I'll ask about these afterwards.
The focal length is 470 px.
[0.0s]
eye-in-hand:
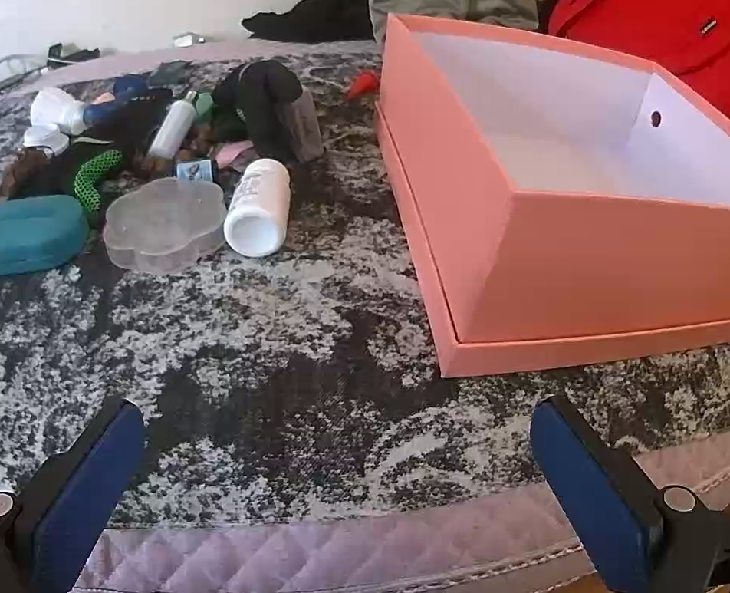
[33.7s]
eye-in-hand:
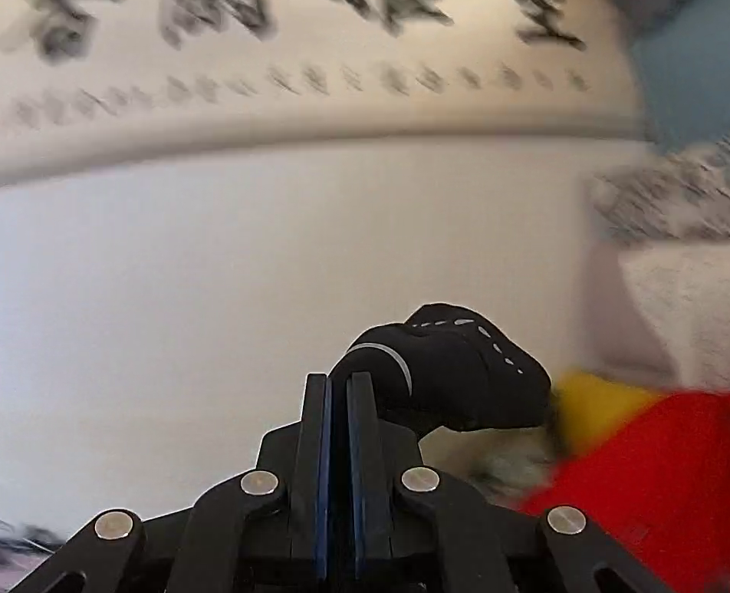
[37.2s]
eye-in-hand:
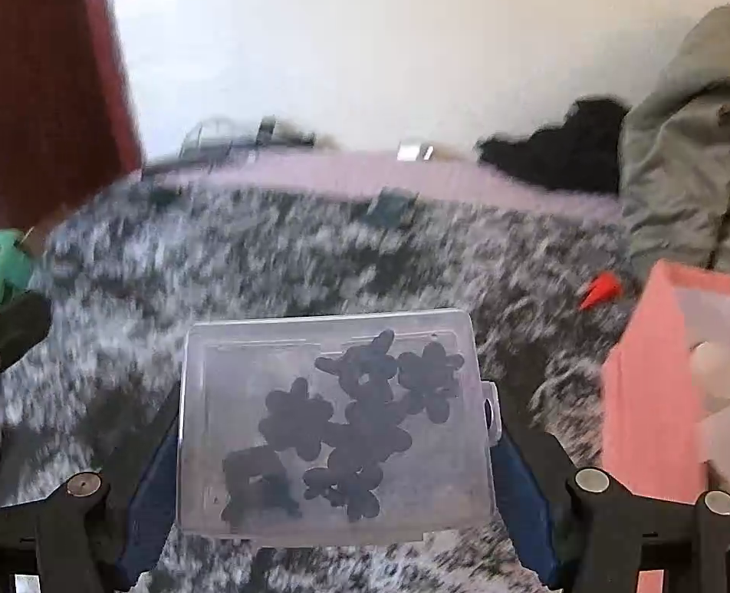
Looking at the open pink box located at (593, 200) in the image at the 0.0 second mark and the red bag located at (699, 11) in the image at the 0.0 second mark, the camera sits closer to the open pink box.
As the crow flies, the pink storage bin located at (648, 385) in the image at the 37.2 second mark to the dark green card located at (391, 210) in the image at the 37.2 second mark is 41 centimetres.
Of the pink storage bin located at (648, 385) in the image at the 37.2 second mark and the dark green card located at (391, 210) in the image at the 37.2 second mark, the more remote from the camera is the dark green card.
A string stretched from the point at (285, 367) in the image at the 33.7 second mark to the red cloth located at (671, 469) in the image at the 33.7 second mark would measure 70 centimetres.
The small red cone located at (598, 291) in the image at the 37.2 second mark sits 47 centimetres from the camera.
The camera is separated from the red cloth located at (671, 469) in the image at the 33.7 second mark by 53 centimetres.
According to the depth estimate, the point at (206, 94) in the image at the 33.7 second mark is 89 centimetres from the camera.
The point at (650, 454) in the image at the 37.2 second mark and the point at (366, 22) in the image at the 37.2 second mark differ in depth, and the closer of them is the point at (650, 454) in the image at the 37.2 second mark.
